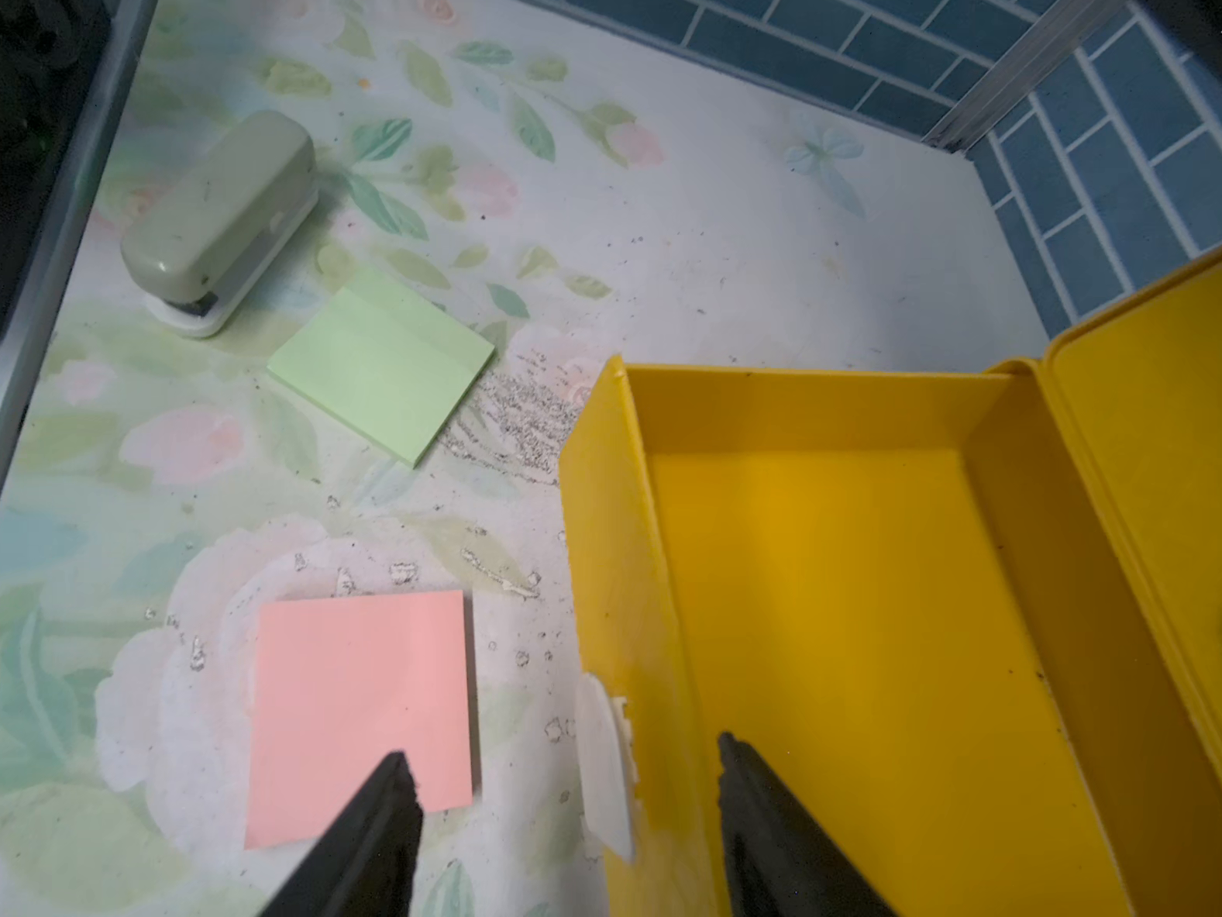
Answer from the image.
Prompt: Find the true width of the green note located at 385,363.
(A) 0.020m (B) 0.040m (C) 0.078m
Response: C

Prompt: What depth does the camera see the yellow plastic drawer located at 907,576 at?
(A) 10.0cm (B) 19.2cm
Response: B

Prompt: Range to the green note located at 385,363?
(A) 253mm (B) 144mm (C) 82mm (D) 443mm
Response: A

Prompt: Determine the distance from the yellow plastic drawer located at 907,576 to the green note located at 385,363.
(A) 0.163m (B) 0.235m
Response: B

